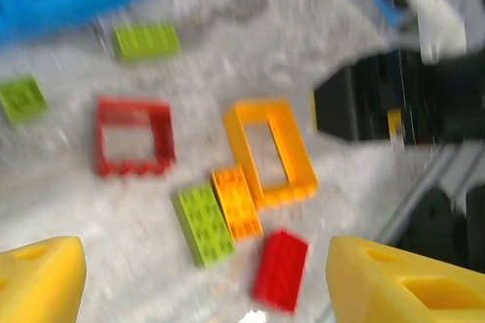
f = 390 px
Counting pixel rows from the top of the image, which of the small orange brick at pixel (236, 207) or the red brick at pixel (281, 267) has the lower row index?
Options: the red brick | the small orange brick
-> the small orange brick
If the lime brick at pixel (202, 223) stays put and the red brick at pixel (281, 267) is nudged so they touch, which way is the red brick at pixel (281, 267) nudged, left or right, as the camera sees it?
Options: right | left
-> left
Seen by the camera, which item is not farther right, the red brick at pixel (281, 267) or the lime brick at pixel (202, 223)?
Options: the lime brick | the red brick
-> the lime brick
